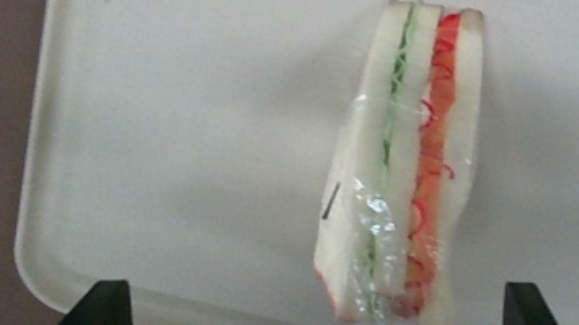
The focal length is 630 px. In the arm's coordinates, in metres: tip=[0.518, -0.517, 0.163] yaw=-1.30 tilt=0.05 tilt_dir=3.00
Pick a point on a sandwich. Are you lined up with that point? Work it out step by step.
Sandwich: pixel (406, 180)
Spot straight below the gripper: (341, 177)
Error right in the image ~ 0.025 m
Error up in the image ~ 0.000 m
Image right, in the arm's axes = (cos(yaw), sin(yaw)) = (cos(-1.30), sin(-1.30)) = (0.267, -0.964)
Image up, in the arm's axes = (-sin(yaw), cos(yaw)) = (0.964, 0.267)
Move = error right * image right + error up * image up = 0.025 * (0.267, -0.964) + 0.000 * (0.964, 0.267) = (0.007, -0.024) m
New position = tip + move = (0.518, -0.517) + (0.007, -0.024) = (0.525, -0.541) m
Length of the move = sqrt(0.007**2 + (-0.024)**2) = 0.025 m
Lined up (within 0.02 m)? 0.025 >= 0.02, so no
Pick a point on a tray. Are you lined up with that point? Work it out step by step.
Tray: pixel (201, 13)
Spot straight below the gripper: (341, 177)
Error right in the image ~ -0.071 m
Error up in the image ~ 0.057 m
Image right, in the arm's axes = (cos(yaw), sin(yaw)) = (cos(-1.30), sin(-1.30)) = (0.267, -0.964)
Image up, in the arm's axes = (-sin(yaw), cos(yaw)) = (0.964, 0.267)
Move = error right * image right + error up * image up = -0.071 * (0.267, -0.964) + 0.057 * (0.964, 0.267) = (0.036, 0.084) m
New position = tip + move = (0.518, -0.517) + (0.036, 0.084) = (0.554, -0.433) m
Length of the move = sqrt(0.036**2 + 0.084**2) = 0.091 m
Lined up (within 0.02 m)? 0.091 >= 0.02, so no
